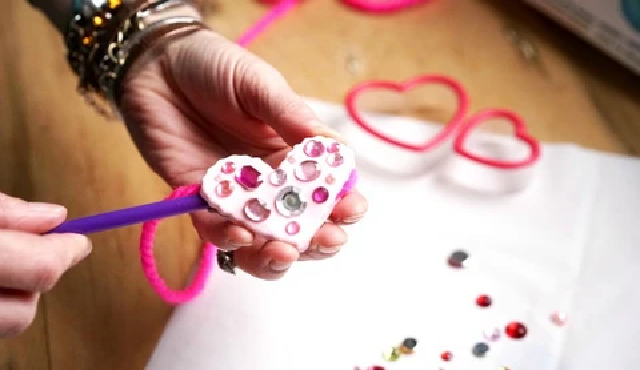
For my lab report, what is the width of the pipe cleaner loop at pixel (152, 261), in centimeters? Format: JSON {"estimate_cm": 3.3}
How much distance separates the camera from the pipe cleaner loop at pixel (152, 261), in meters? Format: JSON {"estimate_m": 0.504}
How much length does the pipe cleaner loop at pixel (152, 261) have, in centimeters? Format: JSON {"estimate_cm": 5.0}
